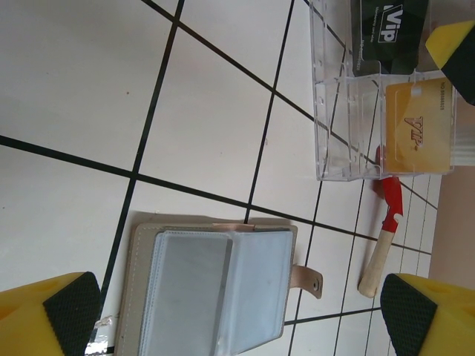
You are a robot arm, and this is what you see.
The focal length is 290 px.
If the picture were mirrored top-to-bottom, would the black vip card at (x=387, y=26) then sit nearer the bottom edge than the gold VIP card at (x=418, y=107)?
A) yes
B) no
A)

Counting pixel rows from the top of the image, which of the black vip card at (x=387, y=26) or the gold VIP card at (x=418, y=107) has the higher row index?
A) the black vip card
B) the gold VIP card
B)

